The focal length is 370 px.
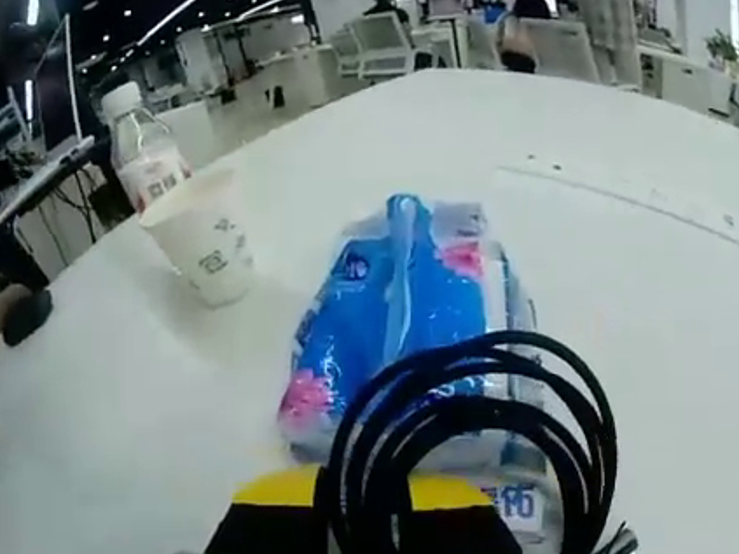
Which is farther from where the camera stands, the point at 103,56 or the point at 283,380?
the point at 103,56

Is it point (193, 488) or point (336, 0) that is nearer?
point (193, 488)

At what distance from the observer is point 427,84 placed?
725 mm

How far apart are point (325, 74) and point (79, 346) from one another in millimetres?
4112

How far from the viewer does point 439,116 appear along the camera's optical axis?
1.713ft

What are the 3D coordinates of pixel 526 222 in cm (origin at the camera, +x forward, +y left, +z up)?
(27.1, -12.4, 4.5)

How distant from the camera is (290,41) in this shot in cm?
489.3

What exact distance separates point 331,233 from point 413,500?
250mm

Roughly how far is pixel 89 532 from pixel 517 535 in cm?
22.7

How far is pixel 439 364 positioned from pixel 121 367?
0.24 metres

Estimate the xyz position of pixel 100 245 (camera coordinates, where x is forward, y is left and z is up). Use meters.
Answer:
(0.430, 0.388, 0.056)

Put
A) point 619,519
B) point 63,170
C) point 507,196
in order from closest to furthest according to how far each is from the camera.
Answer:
point 619,519, point 507,196, point 63,170

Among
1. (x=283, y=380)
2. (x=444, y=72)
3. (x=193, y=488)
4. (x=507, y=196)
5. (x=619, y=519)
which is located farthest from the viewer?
(x=444, y=72)

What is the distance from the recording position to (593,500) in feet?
0.32

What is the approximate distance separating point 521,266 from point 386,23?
8.833ft

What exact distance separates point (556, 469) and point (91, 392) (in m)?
0.30

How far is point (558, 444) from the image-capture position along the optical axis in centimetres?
10.5

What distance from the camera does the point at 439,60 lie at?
2557 mm

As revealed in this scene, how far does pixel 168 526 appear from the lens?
0.438ft

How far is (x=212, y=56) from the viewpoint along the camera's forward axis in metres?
4.71

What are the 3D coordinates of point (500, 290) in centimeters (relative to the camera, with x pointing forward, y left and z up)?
(18.9, -7.0, -0.7)

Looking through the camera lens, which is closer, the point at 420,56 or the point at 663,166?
the point at 663,166

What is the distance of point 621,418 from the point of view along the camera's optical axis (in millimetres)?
138
